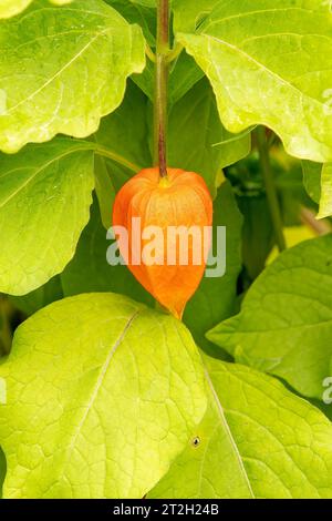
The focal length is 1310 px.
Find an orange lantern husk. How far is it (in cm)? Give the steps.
Location: (164, 233)
Endpoints: (156, 167), (177, 317)
Size in pixels = sqrt((177 - 156)^2 + (317 - 167)^2) = 151 px
Physical size: about 5.0 cm
Depth = focal length * physical size / size in pixels = 1310 * 5.0 / 151 = 43.4 cm
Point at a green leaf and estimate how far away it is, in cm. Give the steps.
Location: (219, 287)
Endpoints: (204, 349), (228, 183)
Size in pixels = sqrt((228 - 204)^2 + (349 - 183)^2) = 168 px
Physical size: about 6.8 cm
Depth = focal length * physical size / size in pixels = 1310 * 6.8 / 168 = 53.0 cm
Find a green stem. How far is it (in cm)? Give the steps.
Location: (270, 186)
Endpoints: (259, 126), (281, 251)
Size in pixels = sqrt((281 - 259)^2 + (251 - 126)^2) = 127 px
Physical size: about 5.4 cm
Depth = focal length * physical size / size in pixels = 1310 * 5.4 / 127 = 55.7 cm
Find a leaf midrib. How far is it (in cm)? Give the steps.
Location: (96, 387)
Endpoints: (59, 478), (136, 309)
Size in pixels = sqrt((136 - 59)^2 + (478 - 309)^2) = 186 px
Physical size: about 6.4 cm
Depth = focal length * physical size / size in pixels = 1310 * 6.4 / 186 = 45.1 cm
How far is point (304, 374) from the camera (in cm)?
50.4
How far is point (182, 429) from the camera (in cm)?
45.0
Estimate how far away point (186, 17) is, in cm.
46.2
